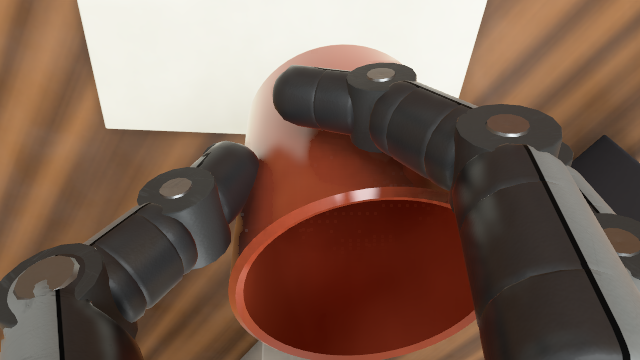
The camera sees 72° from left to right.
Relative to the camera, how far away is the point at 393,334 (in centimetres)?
15.3

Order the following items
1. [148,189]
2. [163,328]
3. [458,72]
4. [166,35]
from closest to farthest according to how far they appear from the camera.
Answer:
[148,189] → [166,35] → [458,72] → [163,328]

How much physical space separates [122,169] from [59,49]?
10.1cm

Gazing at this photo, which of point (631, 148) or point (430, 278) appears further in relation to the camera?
point (631, 148)

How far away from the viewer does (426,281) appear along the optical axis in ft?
0.52

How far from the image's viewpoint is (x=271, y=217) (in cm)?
10.6

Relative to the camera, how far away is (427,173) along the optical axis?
88 mm

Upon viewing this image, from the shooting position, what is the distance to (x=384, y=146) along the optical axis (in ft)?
0.32

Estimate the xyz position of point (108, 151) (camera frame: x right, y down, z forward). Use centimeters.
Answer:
(-16.7, -2.3, 34.8)

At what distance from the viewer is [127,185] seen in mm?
369

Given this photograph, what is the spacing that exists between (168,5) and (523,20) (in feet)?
0.79

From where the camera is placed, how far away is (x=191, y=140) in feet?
1.14

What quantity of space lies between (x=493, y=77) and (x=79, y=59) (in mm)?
299

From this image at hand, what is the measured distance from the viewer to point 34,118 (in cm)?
32.8

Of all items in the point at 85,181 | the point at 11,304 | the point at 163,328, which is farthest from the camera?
the point at 163,328

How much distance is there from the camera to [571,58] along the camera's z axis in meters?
0.33

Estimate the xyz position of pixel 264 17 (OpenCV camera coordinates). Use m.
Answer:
(-0.036, -0.105, 0.284)

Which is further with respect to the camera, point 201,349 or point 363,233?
point 201,349

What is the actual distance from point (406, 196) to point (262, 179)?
0.04 metres

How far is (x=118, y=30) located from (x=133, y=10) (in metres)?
0.02

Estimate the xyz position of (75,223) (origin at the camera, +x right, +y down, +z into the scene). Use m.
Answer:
(-0.216, 0.038, 0.389)

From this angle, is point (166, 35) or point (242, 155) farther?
point (166, 35)

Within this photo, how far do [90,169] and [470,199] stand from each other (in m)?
0.36
